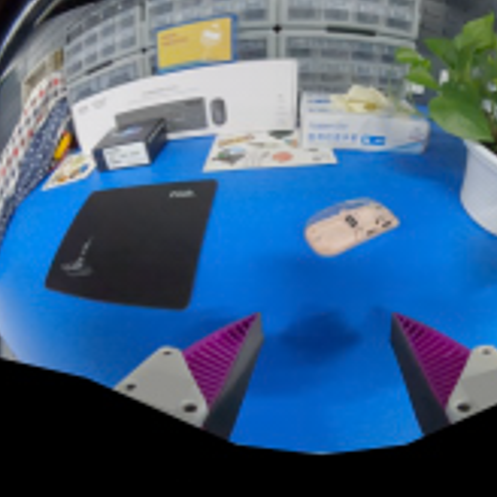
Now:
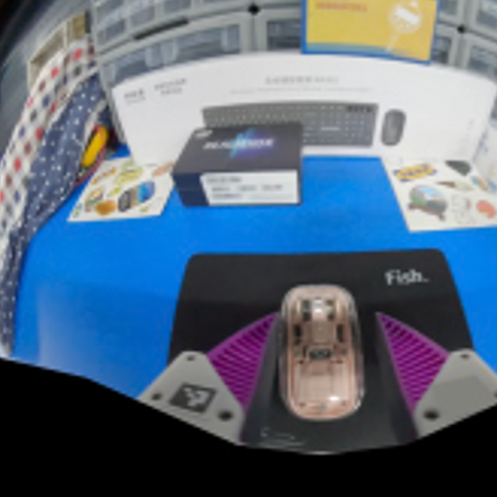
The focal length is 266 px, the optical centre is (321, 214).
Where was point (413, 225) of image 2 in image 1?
[206, 168]
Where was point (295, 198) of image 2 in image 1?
[146, 159]
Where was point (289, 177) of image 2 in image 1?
[141, 145]
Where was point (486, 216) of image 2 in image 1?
[277, 161]
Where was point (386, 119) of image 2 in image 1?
[211, 106]
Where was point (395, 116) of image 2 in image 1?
[217, 103]
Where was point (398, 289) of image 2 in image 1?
[174, 199]
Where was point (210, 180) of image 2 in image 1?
[107, 153]
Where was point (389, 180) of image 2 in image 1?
[212, 146]
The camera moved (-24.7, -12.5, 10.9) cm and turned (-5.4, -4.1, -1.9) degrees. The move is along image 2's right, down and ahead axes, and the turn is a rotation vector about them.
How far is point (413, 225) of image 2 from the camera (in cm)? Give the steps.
Same point in image 1: (206, 168)
Lens distortion: too large to triangulate
Depth ≈ 28.1 cm
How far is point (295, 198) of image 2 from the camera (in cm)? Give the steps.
Same point in image 1: (146, 159)
Lens distortion: too large to triangulate
Depth ≈ 28.6 cm
